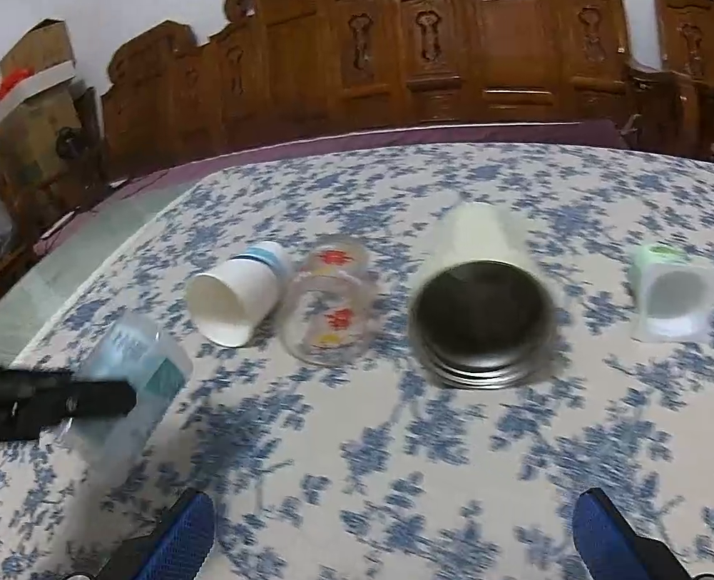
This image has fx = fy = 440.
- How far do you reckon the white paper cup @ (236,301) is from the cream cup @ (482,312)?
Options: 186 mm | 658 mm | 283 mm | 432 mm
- 186 mm
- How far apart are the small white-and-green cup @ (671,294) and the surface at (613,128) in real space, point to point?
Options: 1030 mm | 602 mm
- 1030 mm
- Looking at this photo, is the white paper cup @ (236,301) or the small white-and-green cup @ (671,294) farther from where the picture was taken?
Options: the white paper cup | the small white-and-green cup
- the white paper cup
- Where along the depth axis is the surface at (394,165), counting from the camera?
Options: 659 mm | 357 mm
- 659 mm
